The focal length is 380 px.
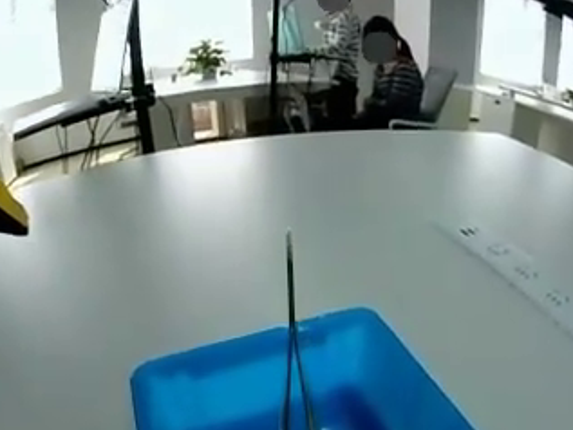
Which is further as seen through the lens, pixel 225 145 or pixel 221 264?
pixel 225 145

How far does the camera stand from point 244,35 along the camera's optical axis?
3.892 m

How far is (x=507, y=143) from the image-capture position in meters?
0.828

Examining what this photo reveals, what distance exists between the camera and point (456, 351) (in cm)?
22.0

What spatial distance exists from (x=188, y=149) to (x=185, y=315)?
1.654 ft

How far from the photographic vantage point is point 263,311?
26.4 cm

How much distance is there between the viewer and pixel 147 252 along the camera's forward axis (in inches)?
13.84

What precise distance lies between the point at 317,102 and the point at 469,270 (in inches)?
85.12

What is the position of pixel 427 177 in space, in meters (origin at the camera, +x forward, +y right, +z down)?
(0.531, 0.202, -0.060)

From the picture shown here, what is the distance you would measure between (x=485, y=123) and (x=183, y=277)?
3153 millimetres

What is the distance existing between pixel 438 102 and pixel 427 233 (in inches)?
74.14

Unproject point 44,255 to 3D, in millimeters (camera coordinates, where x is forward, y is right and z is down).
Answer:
(359, -266, 30)

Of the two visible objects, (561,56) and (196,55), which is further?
(561,56)

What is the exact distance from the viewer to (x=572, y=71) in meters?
4.387

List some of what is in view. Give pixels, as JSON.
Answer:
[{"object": "tweezers", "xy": [290, 347]}]

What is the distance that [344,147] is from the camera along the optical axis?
0.678 meters

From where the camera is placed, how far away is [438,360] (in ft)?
0.699

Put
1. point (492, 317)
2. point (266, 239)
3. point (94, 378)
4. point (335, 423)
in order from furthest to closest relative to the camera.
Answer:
point (266, 239) → point (492, 317) → point (94, 378) → point (335, 423)
